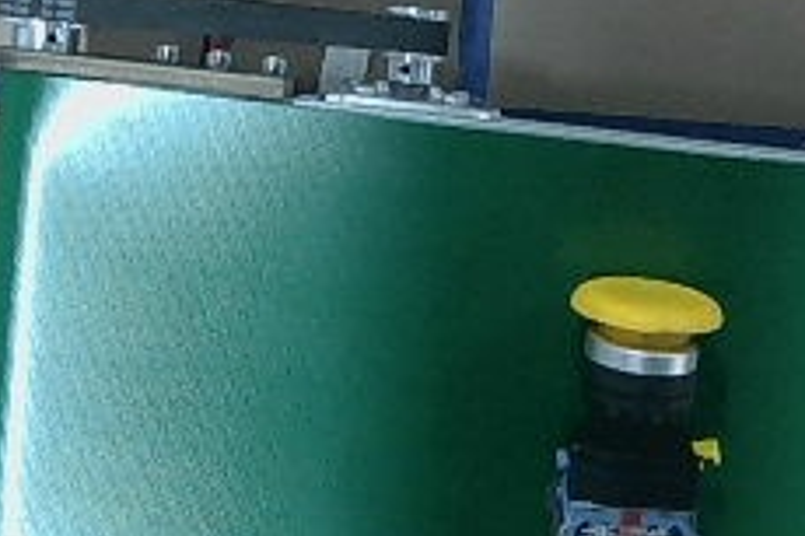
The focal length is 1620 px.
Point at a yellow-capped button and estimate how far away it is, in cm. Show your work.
Location: (635, 313)
Opposite edges: (579, 313), (722, 313)
Size in the image = 722 - 579 = 143 px
Physical size ≈ 3.8 cm
Distance = focal length × physical size / size in the image = 1620 × 3.8 / 143 = 43.0 cm
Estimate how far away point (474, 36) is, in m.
0.499
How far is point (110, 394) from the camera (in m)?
0.434
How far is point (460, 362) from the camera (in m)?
0.435
